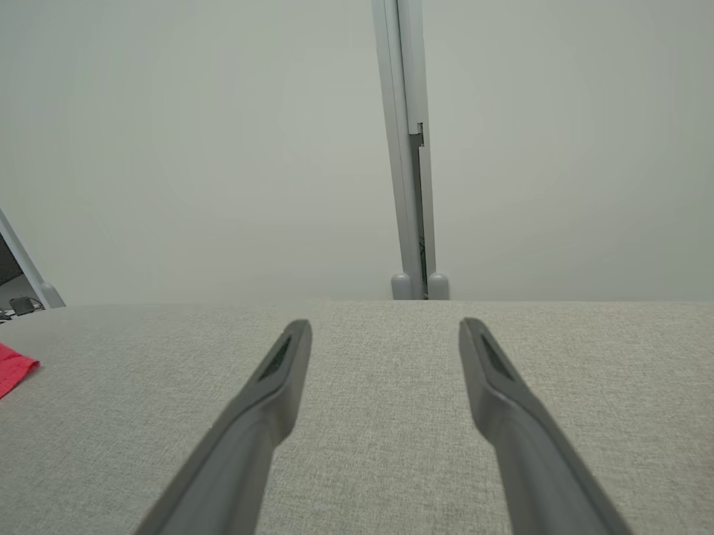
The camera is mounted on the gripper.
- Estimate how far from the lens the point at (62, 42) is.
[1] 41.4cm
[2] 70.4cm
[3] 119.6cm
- 2
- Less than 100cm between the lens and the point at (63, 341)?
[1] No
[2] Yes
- 2
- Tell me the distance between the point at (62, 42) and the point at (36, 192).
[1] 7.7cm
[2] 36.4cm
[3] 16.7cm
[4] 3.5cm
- 2
